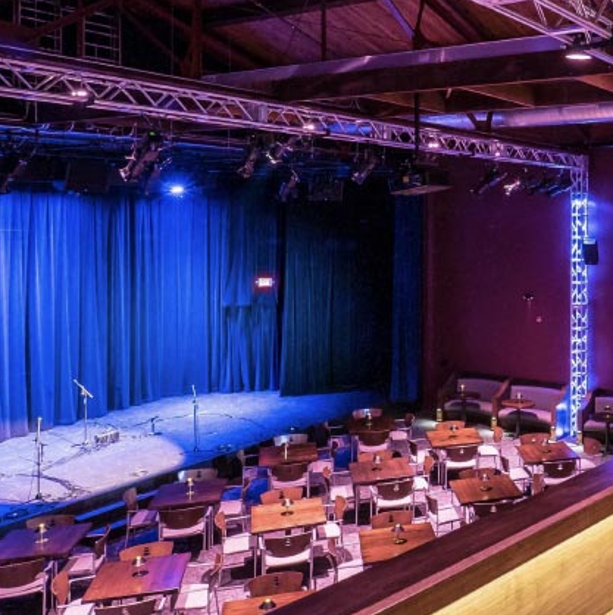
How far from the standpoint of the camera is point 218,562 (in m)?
6.63

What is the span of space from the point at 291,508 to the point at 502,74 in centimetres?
434

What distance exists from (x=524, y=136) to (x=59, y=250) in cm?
723

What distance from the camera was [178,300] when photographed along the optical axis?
14682 millimetres

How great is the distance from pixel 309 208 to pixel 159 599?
10.7m

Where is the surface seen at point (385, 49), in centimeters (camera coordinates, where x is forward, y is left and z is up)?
(982, -91, 293)

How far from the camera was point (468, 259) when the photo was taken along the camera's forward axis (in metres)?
14.7

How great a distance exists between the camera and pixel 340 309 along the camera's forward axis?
16.4 m

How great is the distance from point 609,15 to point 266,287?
33.7ft

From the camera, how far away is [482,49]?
864cm

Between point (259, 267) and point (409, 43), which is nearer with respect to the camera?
point (409, 43)

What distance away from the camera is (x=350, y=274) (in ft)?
54.4

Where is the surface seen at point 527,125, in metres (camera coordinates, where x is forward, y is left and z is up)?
(11.59, -2.99, 2.45)

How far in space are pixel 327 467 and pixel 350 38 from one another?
4.99 metres

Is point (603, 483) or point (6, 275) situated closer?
point (603, 483)

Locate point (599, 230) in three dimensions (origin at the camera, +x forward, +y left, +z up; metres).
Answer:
(13.27, -4.58, 1.20)

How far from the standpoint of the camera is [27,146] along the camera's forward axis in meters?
9.80

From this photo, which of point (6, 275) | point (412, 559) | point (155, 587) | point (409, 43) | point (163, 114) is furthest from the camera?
point (6, 275)

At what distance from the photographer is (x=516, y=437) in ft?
43.2

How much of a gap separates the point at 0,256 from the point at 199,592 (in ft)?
23.8

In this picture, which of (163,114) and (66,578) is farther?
(163,114)

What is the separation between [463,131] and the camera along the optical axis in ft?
35.3

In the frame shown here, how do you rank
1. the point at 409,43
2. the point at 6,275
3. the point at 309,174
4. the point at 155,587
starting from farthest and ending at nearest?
the point at 309,174, the point at 6,275, the point at 409,43, the point at 155,587
